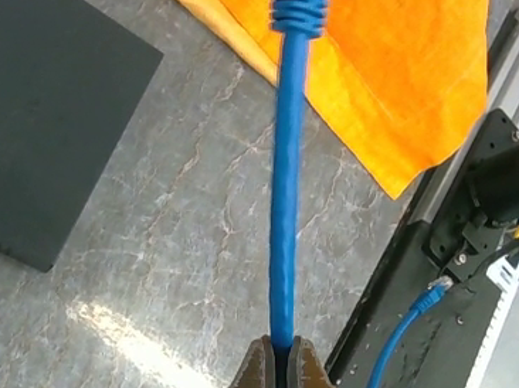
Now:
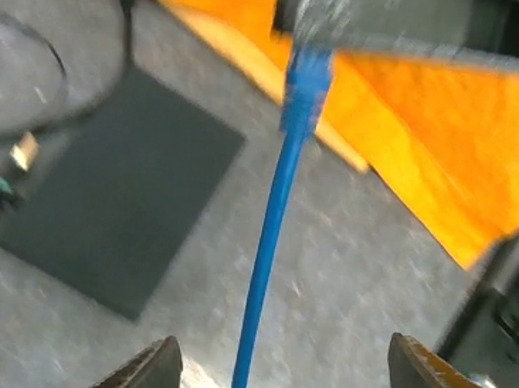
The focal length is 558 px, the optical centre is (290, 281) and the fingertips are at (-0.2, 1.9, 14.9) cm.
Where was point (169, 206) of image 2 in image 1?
[77, 135]
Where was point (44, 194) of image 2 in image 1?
out of view
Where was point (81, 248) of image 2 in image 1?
out of view
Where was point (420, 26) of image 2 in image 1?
out of view
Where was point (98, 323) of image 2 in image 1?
[1, 276]
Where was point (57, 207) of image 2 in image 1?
out of view
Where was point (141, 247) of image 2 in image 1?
[46, 185]
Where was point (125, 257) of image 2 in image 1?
[28, 197]
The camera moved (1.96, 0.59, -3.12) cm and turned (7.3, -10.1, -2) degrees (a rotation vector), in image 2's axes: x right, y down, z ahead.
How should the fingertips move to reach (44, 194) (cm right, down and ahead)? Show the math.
In image 1: out of view, so can't triangulate
Depth by eye ≈ 34.7 cm
Right of the camera = (x - centre x) · depth / focal length = (44 - 290) · 34.7 / 558 = -15.3 cm
Down from the camera = (y - centre y) · depth / focal length = (194 - 281) · 34.7 / 558 = -5.4 cm
Offset = (right, down, depth) - fingertips = (-15.3, -5.4, 34.7) - (-0.2, 1.9, 14.9) = (-15.1, -7.3, 19.8) cm
Between the fingers? no
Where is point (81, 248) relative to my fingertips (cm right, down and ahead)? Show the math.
In image 1: out of view, so can't triangulate
Depth by eye ≈ 34.7 cm
Right of the camera = (x - centre x) · depth / focal length = (81 - 290) · 34.7 / 558 = -13.0 cm
Down from the camera = (y - centre y) · depth / focal length = (248 - 281) · 34.7 / 558 = -2.1 cm
Offset = (right, down, depth) - fingertips = (-13.0, -2.1, 34.7) - (-0.2, 1.9, 14.9) = (-12.8, -4.0, 19.8) cm
Between the fingers? no
